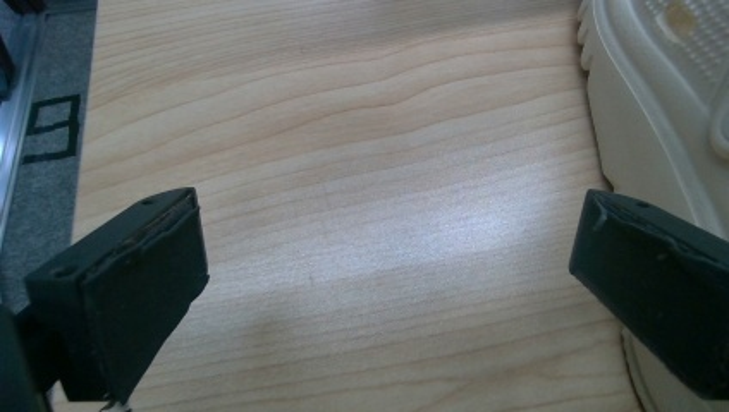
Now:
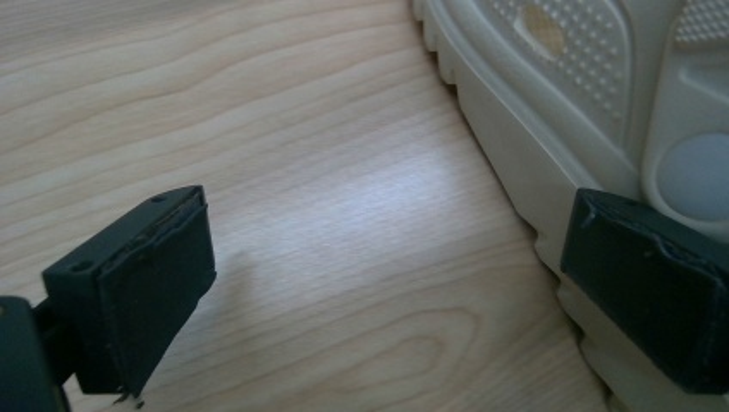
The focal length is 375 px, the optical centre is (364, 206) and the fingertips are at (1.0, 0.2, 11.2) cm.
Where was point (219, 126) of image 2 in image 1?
[424, 136]
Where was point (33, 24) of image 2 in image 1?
[277, 43]
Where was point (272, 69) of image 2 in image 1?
[466, 94]
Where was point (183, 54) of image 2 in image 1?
[392, 74]
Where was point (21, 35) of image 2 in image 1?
[269, 50]
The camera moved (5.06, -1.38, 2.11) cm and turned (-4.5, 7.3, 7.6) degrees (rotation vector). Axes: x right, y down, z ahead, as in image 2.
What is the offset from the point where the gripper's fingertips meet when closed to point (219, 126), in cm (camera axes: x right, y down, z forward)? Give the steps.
Same point in image 1: (424, 136)
Lens distortion: small
Corrected for the turn = (424, 136) rotated by (4.5, -7.3, -7.6) degrees = (365, 102)
Shift in x = 365 − 219 = 146 px
Pixels from centre = 365 − 364 = 1 px
Depth = (focal length × move right − pixels from centre × move ahead) / shift = (375 × 5.06 − 1 × 2.11) / 146 = (1897.5 − 2.11) / 146 = 1895.39 / 146 = 13.0 cm
Right of the camera = (x − centre x) × depth / focal length = (219 − 364) × 13.0 / 375 = -5.0 cm
Down from the camera = (y − centre y) × depth / focal length = (126 − 206) × 13.0 / 375 = -2.8 cm
From the fingertips = (right, down, depth) − fingertips = (-5.0, -2.8, 13.0) − (1.0, 0.2, 11.2) = (-6.0, -3.0, 1.8) cm
Would closing now pinch that exact spot? no
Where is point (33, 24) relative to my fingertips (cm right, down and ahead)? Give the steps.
Same point in image 1: (277, 43)
Lens distortion: small
Corrected for the turn = (277, 43) rotated by (4.5, -7.3, -7.6) degrees = (195, 16)
Shift in x = 195 − 33 = 162 px
Pixels from centre = 195 − 364 = -169 px
Depth = (focal length × move right − pixels from centre × move ahead) / shift = (375 × 5.06 − (-169) × 2.11) / 162 = (1897.5 − (-356.59)) / 162 = 2254.09 / 162 = 13.9 cm
Right of the camera ≈ -12.4 cm
Down from the camera ≈ -6.9 cm
From the fingertips = (right, down, depth) − fingertips = (-12.4, -6.9, 13.9) − (1.0, 0.2, 11.2) = (-13.4, -7.1, 2.7) cm
Would closing now pinch that exact spot? no
